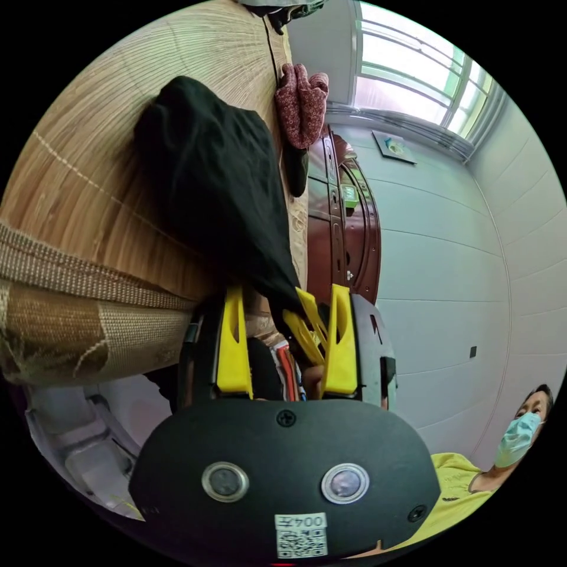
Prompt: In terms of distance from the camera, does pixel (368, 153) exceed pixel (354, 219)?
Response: yep

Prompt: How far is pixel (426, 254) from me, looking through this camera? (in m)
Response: 1.2 metres

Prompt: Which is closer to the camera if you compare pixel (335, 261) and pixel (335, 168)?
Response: pixel (335, 261)

